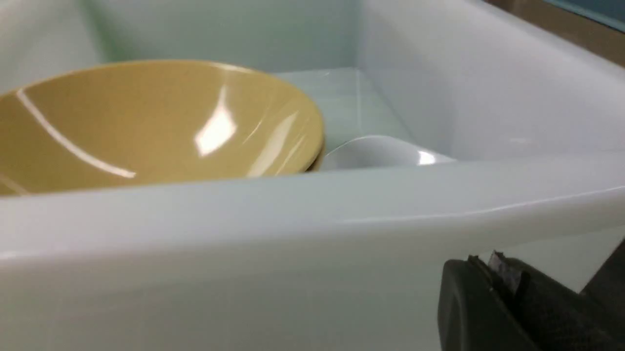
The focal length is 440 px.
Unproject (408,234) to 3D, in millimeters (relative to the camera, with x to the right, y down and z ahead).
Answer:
(28, 16, 134)

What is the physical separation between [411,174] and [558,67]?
159 mm

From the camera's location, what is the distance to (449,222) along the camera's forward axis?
0.14 m

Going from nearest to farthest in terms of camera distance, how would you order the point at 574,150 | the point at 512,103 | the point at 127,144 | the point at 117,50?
1. the point at 574,150
2. the point at 512,103
3. the point at 127,144
4. the point at 117,50

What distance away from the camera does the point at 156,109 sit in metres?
0.37

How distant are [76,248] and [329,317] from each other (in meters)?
0.11

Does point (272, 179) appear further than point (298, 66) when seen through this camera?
No

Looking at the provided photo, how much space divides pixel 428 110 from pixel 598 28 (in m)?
0.24

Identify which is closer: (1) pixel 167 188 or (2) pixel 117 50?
(1) pixel 167 188

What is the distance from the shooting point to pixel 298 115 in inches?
12.57

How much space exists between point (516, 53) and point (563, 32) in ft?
1.09

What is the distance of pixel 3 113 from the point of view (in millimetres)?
306

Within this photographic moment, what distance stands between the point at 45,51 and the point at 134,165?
0.587 feet

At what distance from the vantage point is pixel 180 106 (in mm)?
374

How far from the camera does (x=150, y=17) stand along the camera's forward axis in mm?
562

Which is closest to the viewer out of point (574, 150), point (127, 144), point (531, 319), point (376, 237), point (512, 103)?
point (531, 319)

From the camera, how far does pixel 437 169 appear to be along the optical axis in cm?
15.3

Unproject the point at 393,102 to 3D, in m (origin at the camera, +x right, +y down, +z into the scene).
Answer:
(0.092, -0.092, 0.516)

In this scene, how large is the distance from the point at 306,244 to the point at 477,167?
0.07 meters

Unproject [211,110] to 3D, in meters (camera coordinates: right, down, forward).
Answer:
(-0.088, -0.060, 0.374)

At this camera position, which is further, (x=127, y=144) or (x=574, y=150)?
(x=127, y=144)

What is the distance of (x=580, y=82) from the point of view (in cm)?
23.6

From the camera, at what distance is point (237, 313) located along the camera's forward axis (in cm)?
18.0
